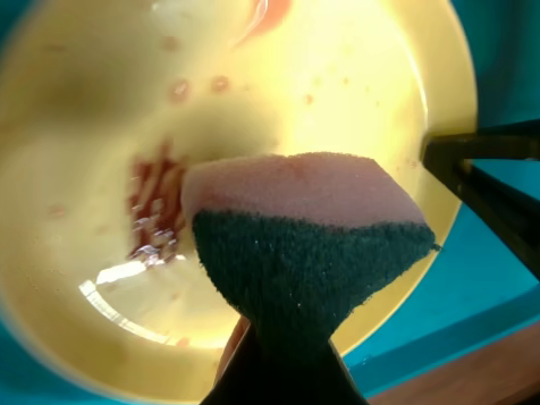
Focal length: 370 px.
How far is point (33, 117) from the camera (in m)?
0.101
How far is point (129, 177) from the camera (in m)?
0.117
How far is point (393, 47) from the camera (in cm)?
14.4
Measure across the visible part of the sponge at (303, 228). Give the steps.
True size ≈ 3.9 cm
Edges: (251, 158), (359, 304)
Apparent size = √((359 − 251)² + (304 − 158)²) = 182 px
